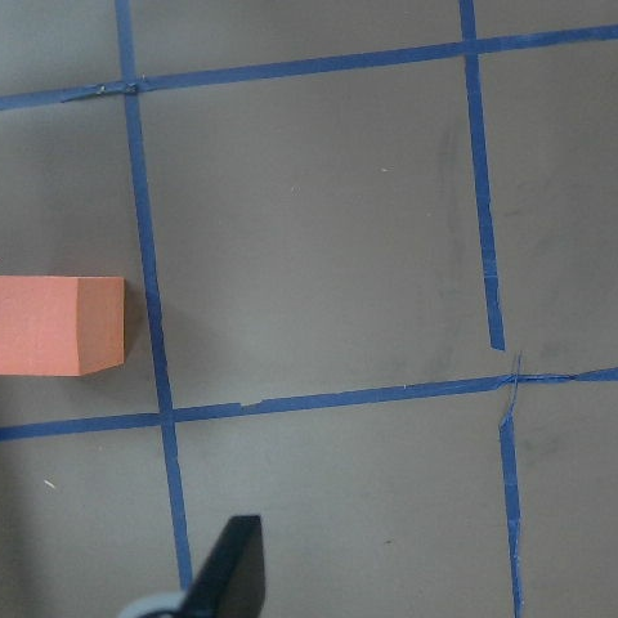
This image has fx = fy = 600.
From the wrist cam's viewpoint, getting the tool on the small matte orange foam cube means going up.
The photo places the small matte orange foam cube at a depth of 0.371 meters.
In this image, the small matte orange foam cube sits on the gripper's left.
